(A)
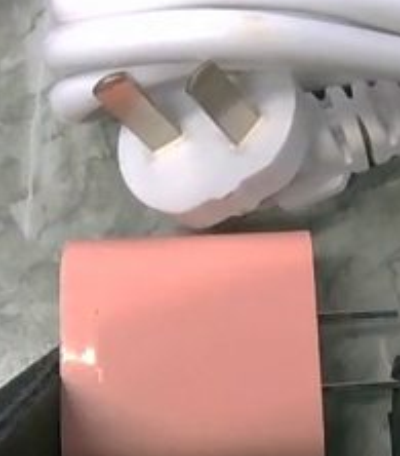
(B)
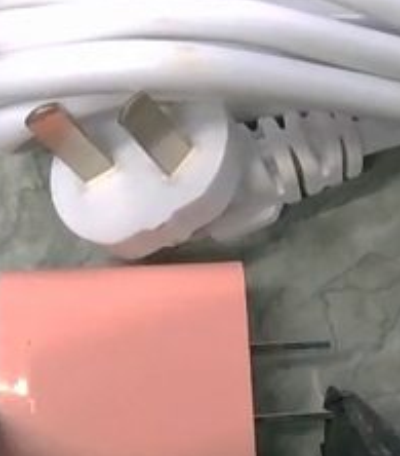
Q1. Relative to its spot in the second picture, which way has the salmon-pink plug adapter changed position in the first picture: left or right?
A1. right

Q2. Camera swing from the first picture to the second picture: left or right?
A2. right

